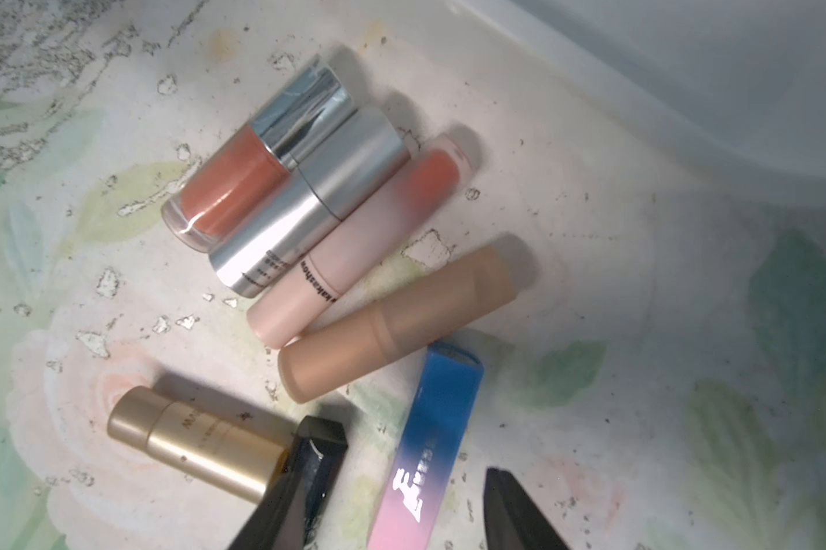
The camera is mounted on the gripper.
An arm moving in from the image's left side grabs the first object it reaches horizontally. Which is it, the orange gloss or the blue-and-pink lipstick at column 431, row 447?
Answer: the orange gloss
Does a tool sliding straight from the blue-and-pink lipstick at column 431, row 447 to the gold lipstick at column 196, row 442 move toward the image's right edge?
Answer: no
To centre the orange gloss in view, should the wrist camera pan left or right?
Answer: left
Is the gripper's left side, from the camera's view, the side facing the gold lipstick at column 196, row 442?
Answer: yes
